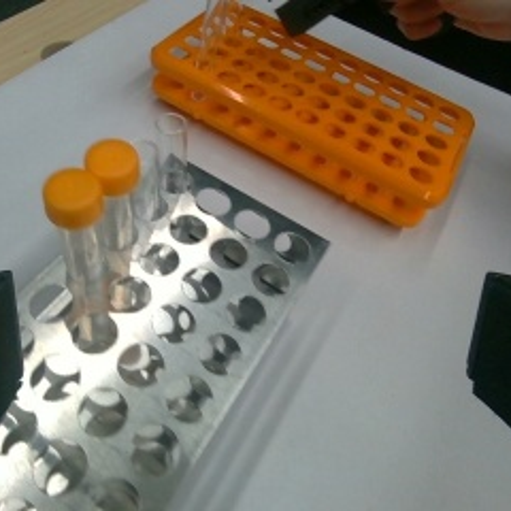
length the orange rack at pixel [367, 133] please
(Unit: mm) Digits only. 242
